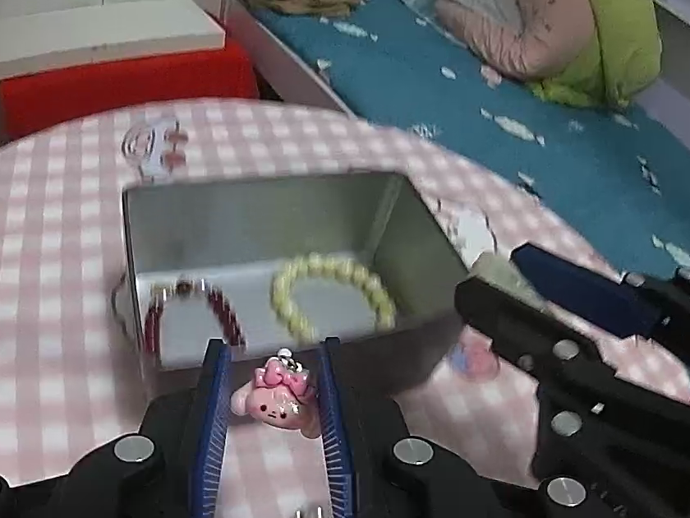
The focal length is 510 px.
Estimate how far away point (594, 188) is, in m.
0.973
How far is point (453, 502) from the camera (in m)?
0.065
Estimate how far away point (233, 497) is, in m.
0.195
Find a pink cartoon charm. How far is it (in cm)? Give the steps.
Position in the image: (277, 397)
Endpoints: (272, 425), (293, 359)
Apparent size = sqrt((293 - 272)^2 + (425 - 359)^2) = 69 px
Real size: about 1.8 cm
Distance = focal length * real size / apparent size = 510 * 1.8 / 69 = 13.3 cm
